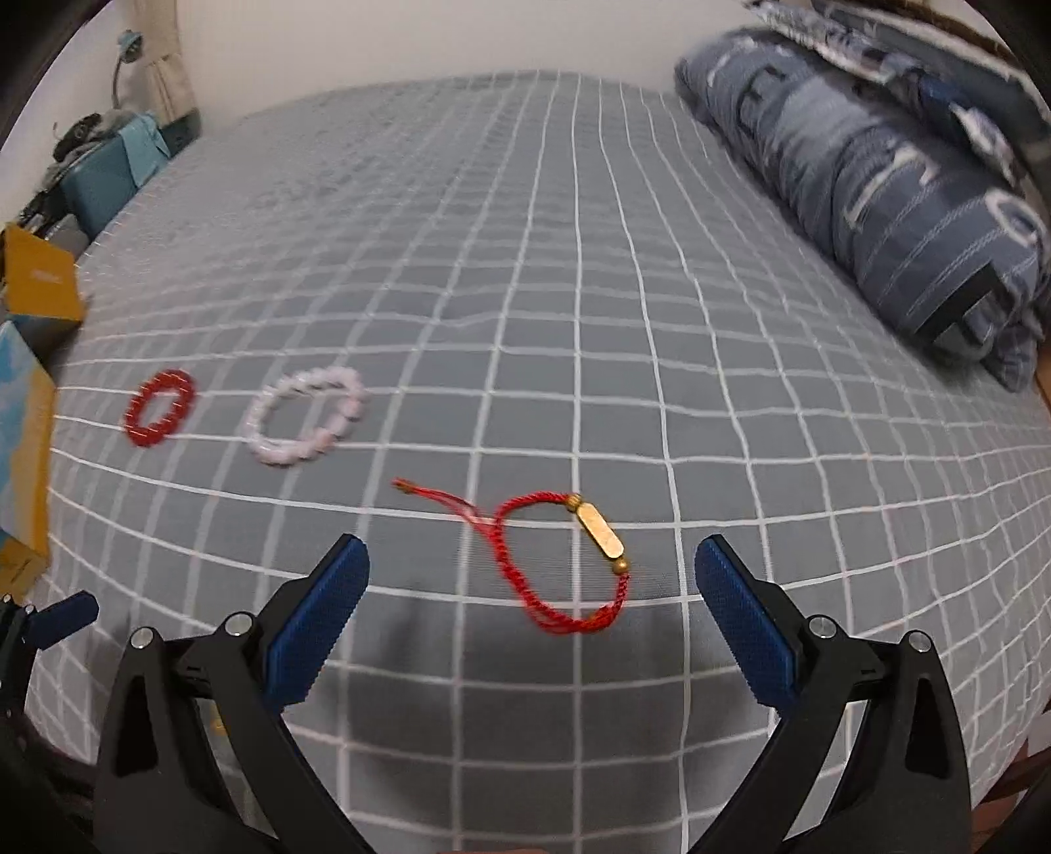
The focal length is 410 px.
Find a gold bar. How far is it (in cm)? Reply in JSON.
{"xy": [596, 526], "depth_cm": 17.8}
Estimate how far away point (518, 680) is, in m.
0.143
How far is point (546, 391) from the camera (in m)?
0.228
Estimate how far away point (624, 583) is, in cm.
16.7
